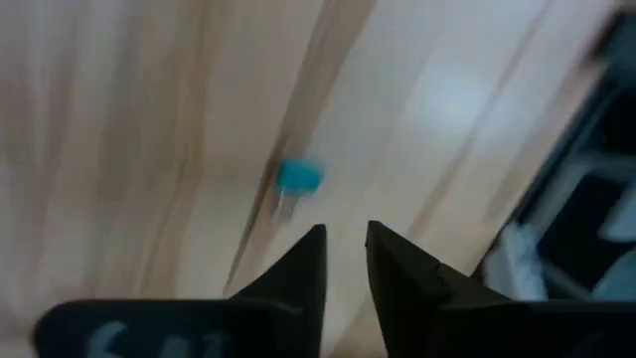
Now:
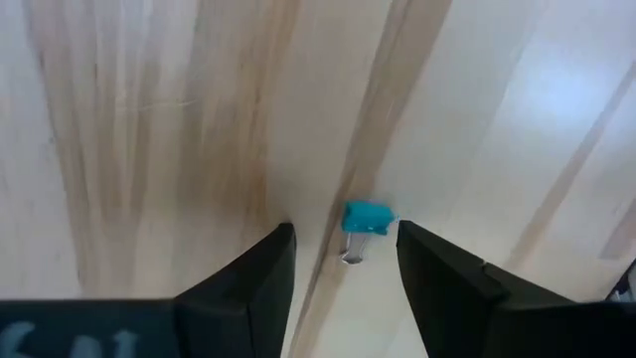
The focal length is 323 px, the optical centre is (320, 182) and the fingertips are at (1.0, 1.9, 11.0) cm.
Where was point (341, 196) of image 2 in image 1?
[276, 156]
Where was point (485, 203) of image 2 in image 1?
[395, 176]
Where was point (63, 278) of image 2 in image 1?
out of view
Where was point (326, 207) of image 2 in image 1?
[262, 165]
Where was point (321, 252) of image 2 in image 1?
[255, 206]
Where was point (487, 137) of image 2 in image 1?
[398, 125]
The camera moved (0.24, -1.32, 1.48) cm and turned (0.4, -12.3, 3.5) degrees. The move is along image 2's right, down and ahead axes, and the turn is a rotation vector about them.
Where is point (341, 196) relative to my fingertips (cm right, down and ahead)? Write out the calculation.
In image 1: (276, 156)
Lens distortion: small
With the camera's turn undone = (276, 156) rotated by (-0.4, 12.3, -3.5) degrees = (344, 159)
Disparity in y = 159 - 196 = -37 px
Pixels from centre = 159 - 182 = -23 px
Depth = (focal length · move down - pixels from centre · move ahead) / disparity = (323 · (-1.32) - (-23) · 1.48) / (-37) = (-426.36 - (-34.04)) / (-37) = -392.32 / (-37) = 10.6 cm
Right of the camera = (x - centre x) · depth / focal length = (341 - 320) · 10.6 / 323 = 0.7 cm
Down from the camera = (y - centre y) · depth / focal length = (196 - 182) · 10.6 / 323 = 0.5 cm
From the fingertips = (right, down, depth) - fingertips = (0.7, 0.5, 10.6) - (1.0, 1.9, 11.0) = (-0.3, -1.4, -0.4) cm
Between the fingers? maybe
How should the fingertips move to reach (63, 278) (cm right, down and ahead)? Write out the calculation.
In image 1: out of view, so can't triangulate
Depth ≈ 10.0 cm
Right of the camera = (x - centre x) · depth / focal length = (63 - 320) · 10.0 / 323 = -8.0 cm
Down from the camera = (y - centre y) · depth / focal length = (278 - 182) · 10.0 / 323 = 3.0 cm
From the fingertips = (right, down, depth) - fingertips = (-8.0, 3.0, 10.0) - (1.0, 1.9, 11.0) = (-9.0, 1.1, -1.0) cm
Between the fingers? no
